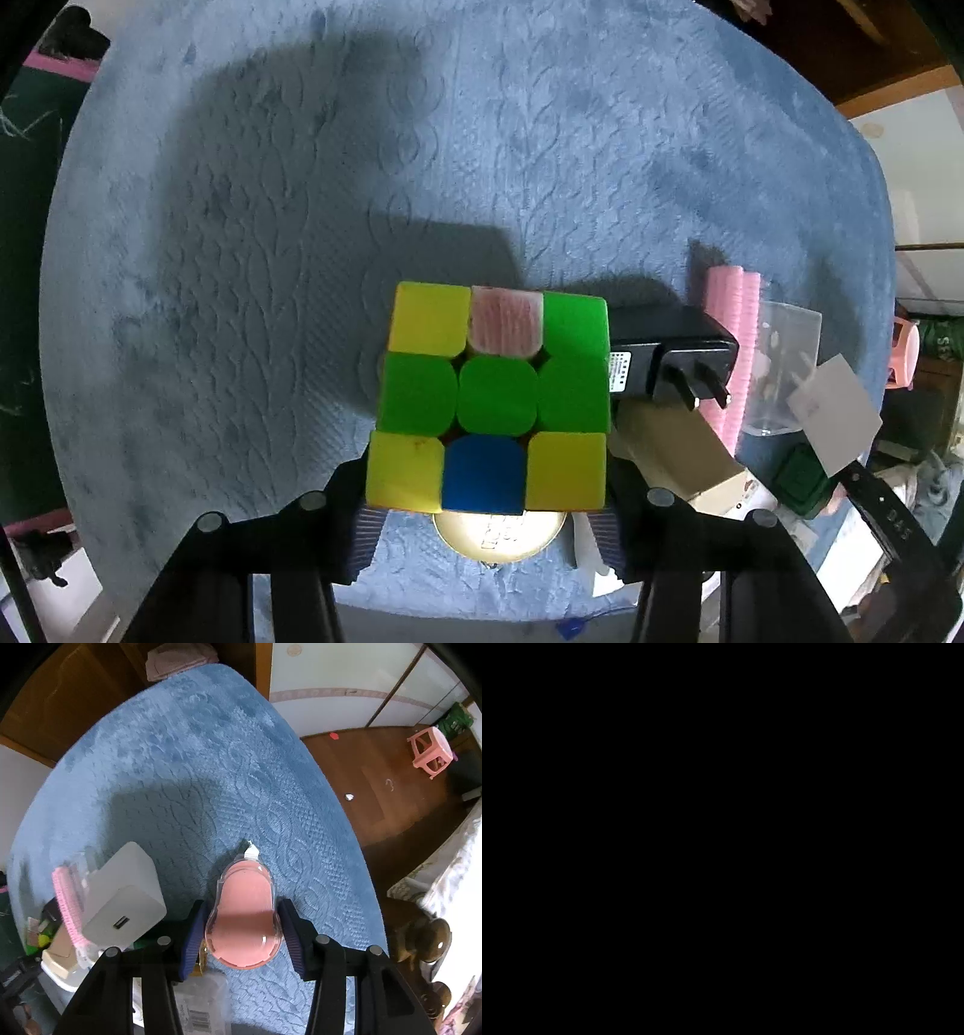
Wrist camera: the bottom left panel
In this photo, of the pink case at (246, 914) and the white charger block at (120, 899), the more distant one is the pink case.
The span of the pink case at (246, 914) from edge to edge is 3.5 cm.
